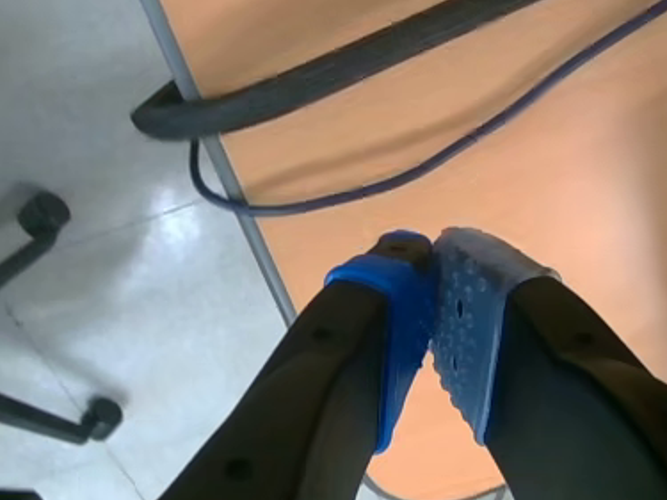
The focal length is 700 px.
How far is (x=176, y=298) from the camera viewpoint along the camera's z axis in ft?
3.97

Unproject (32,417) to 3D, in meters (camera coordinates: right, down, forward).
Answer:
(-0.487, 0.271, 1.158)

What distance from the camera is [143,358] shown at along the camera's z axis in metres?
1.27

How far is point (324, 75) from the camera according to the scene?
272mm

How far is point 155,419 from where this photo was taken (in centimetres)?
134.5

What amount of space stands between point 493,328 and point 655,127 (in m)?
0.26

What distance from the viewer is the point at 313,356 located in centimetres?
8.7

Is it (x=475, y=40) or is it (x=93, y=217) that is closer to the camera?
(x=475, y=40)

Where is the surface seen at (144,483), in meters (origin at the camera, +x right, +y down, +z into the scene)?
(-0.378, 0.468, 1.429)

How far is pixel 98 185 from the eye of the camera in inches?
42.98

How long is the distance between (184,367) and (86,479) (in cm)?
35.1

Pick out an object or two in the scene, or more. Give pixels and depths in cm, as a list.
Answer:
- floor [9, 27]: 96.7 cm

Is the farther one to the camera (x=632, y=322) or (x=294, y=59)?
(x=632, y=322)

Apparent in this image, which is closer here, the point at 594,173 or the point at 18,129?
the point at 594,173

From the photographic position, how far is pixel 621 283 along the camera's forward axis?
1.191ft

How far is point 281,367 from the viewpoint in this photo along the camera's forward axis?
3.36 inches

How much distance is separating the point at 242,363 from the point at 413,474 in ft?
2.95

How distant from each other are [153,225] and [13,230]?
218 millimetres
